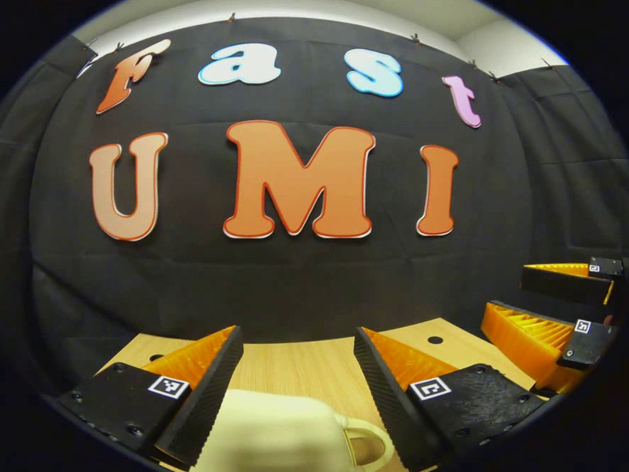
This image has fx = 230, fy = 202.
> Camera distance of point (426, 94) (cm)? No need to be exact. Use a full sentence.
The distance between the lens and point (426, 94) is 55 cm.
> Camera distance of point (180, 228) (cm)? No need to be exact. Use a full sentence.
The distance between the lens and point (180, 228) is 53 cm.
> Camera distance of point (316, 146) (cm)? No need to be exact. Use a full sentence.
The distance between the lens and point (316, 146) is 54 cm.
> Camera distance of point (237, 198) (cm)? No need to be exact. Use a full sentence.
The distance between the lens and point (237, 198) is 53 cm.
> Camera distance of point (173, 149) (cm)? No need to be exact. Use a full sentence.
The distance between the lens and point (173, 149) is 48 cm.
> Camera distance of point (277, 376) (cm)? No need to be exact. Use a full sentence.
The distance between the lens and point (277, 376) is 51 cm.
